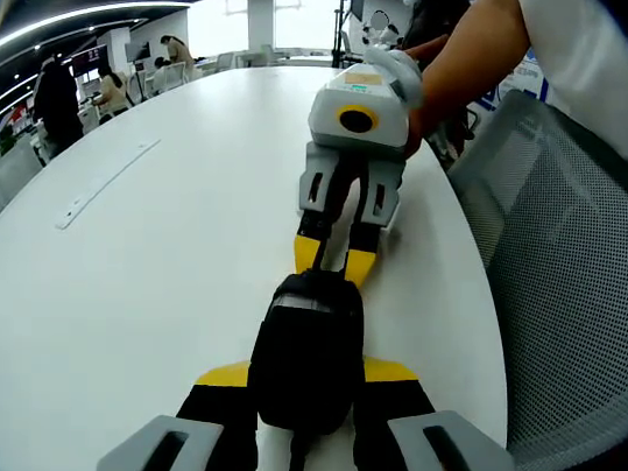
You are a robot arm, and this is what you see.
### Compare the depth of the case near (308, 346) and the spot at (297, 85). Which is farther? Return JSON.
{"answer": "spot at (297, 85)"}

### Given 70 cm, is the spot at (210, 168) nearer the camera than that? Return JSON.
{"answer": true}

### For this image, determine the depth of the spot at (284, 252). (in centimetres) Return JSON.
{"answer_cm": 23.1}

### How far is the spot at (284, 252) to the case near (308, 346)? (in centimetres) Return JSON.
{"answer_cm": 14.8}

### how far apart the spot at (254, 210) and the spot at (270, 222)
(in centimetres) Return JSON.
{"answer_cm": 2.9}

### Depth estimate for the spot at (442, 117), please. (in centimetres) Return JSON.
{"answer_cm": 26.4}

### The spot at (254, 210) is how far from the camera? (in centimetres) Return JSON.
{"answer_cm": 27.5}

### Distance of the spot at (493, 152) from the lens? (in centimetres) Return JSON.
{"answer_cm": 28.6}

